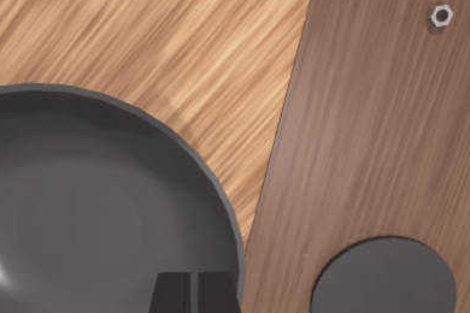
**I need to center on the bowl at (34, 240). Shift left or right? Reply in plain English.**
Relative to the gripper, the bowl at (34, 240) is on the left.

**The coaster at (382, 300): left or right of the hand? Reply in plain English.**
To line up with the coaster at (382, 300), the gripper must shift right.

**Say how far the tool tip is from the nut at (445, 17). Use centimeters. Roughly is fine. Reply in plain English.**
The Euclidean distance from the gripper fingertips to the nut at (445, 17) is 19 centimeters.

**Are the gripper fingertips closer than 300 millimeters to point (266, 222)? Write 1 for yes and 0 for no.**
1

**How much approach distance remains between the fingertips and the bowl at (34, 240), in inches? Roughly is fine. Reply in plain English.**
The approach depth from the fingertips to the bowl at (34, 240) is about 5 inches.

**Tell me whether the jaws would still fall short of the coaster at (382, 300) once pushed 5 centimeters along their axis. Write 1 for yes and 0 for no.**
1

